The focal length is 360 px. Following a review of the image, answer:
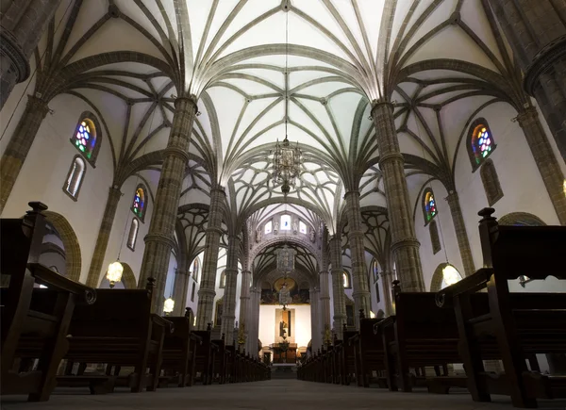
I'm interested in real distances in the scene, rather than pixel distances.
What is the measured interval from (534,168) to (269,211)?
71.1ft

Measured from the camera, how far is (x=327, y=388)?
19.4 ft

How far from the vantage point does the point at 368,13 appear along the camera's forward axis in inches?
539

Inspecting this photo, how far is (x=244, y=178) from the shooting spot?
1000 inches

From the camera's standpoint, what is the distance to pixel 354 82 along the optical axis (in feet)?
48.8

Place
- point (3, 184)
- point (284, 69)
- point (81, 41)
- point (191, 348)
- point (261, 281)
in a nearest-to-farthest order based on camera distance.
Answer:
point (191, 348), point (3, 184), point (81, 41), point (284, 69), point (261, 281)

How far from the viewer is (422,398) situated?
334 centimetres

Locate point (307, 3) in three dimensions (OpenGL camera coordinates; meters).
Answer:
(0.94, 7.90, -13.95)

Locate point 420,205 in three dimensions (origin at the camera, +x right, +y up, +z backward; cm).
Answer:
(890, -6, -2311)

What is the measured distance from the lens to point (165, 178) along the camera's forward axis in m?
11.6

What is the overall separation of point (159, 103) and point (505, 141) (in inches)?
625

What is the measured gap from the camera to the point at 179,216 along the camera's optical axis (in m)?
27.9

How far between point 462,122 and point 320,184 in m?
10.4

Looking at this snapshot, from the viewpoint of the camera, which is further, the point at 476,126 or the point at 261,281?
the point at 261,281

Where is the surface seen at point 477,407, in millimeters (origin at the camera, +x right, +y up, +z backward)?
(1345, -1400, -2461)

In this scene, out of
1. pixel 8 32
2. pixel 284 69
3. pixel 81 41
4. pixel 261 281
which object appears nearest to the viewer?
pixel 8 32

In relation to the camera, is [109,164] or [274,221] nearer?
[109,164]

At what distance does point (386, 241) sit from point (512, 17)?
24.2 metres

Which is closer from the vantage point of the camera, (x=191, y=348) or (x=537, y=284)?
(x=191, y=348)

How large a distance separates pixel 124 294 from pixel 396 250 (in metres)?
8.42

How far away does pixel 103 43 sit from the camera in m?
13.8

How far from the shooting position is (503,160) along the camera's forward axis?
15.0 m

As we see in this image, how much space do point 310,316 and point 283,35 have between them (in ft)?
96.2
